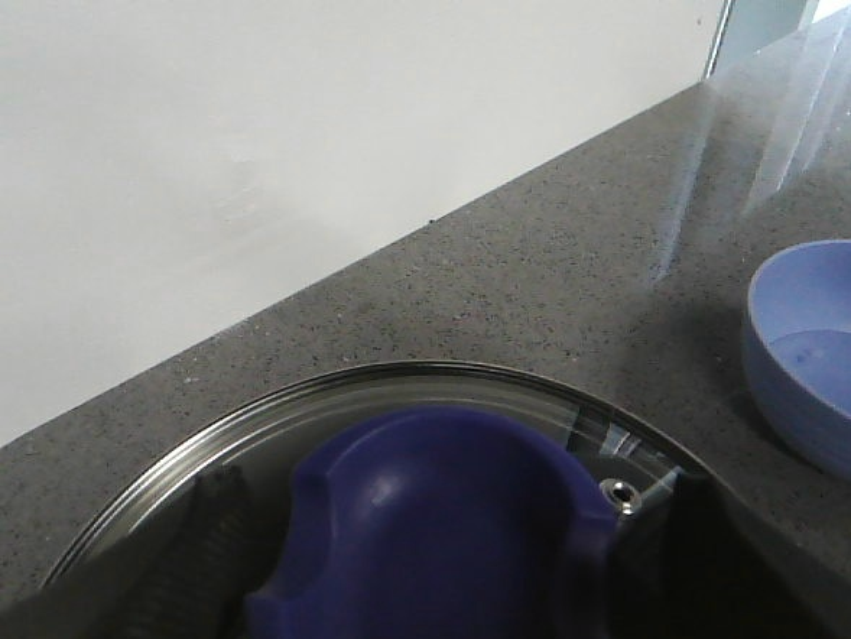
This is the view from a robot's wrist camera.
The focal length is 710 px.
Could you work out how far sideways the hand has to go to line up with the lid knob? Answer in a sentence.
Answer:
The left/right gap between the gripper fingers and the lid knob measures 0.4 centimetres left.
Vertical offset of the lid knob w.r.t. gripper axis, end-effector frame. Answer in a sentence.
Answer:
For the arm to point straight at the lid knob, its up/down shift in the gripper's own frame is 0.4 centimetres down.
